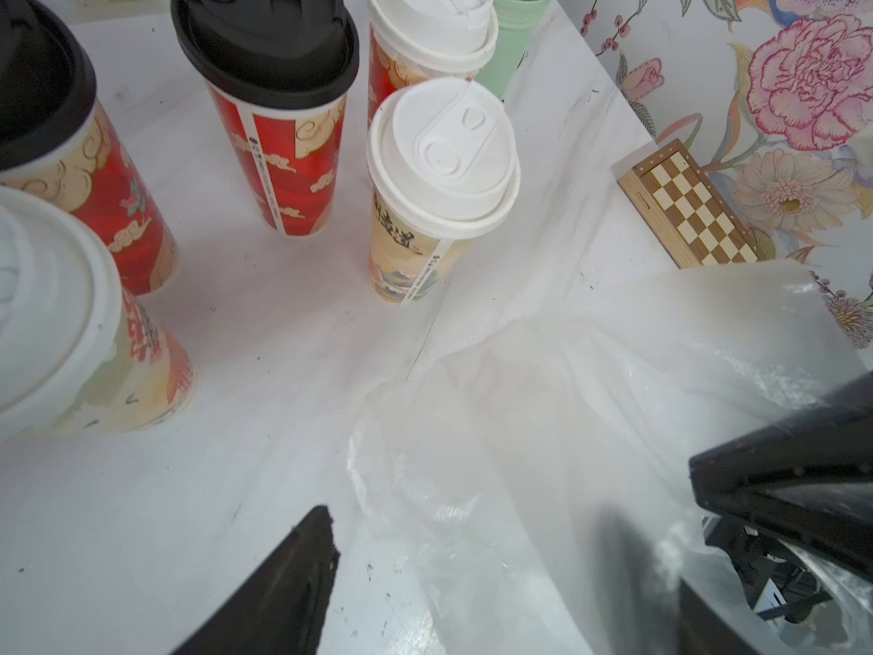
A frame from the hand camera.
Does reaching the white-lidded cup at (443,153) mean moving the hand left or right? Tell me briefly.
Left.

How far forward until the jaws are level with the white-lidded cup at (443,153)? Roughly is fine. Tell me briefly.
Still 144mm.

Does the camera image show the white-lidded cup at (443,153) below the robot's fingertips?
No.

